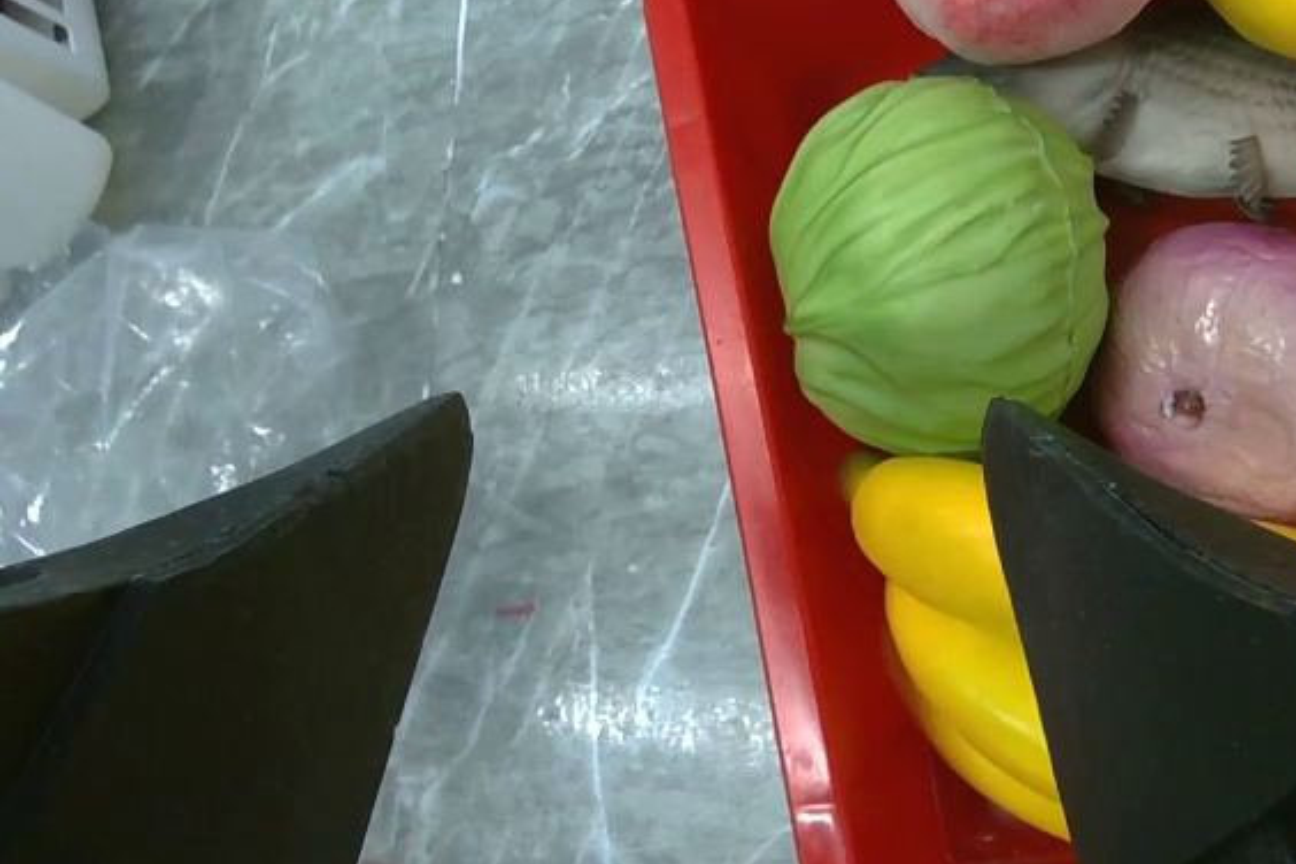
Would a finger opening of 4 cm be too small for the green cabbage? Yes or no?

yes

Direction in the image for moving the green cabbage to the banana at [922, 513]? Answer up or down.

down

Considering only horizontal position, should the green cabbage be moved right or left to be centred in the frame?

left

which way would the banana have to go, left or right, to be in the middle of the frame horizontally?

left

